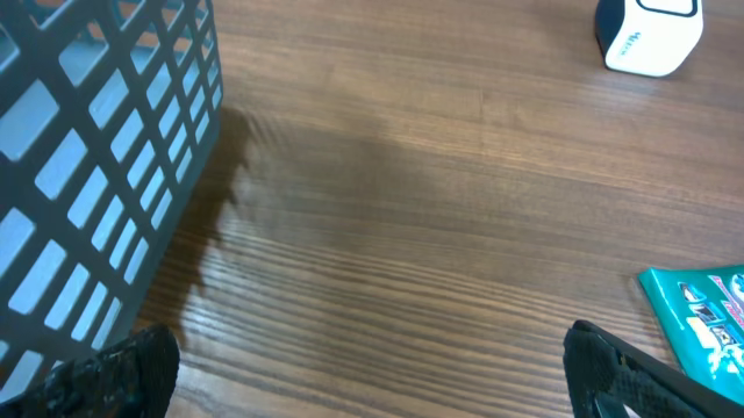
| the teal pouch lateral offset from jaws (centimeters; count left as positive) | -24.3 |
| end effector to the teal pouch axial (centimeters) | 15.3 |
